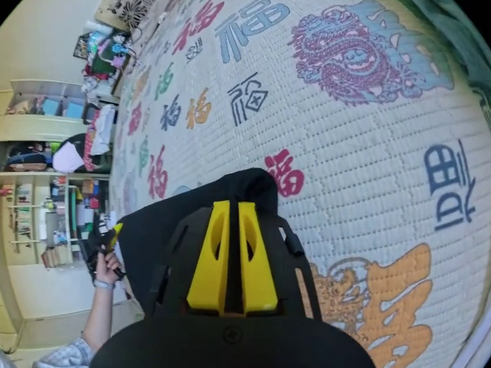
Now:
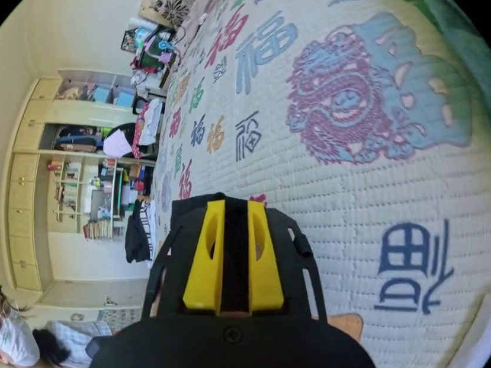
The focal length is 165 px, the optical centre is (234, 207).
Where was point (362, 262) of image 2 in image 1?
[415, 188]
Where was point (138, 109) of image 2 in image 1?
[89, 119]
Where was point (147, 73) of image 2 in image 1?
[98, 80]
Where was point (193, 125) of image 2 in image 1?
[163, 110]
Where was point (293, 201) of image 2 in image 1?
[328, 147]
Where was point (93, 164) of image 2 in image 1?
[44, 184]
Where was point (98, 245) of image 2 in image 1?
[59, 274]
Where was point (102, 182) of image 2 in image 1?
[54, 204]
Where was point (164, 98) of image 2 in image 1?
[116, 104]
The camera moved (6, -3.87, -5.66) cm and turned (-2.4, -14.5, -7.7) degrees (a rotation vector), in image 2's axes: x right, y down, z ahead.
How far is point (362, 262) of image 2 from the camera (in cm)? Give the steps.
Match in image 1: (415, 188)
Lens distortion: too large to triangulate
Estimated depth ~ 9.9 cm
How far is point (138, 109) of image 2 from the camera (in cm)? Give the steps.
Match in image 1: (89, 119)
Lens distortion: too large to triangulate
Estimated depth ~ 155.1 cm
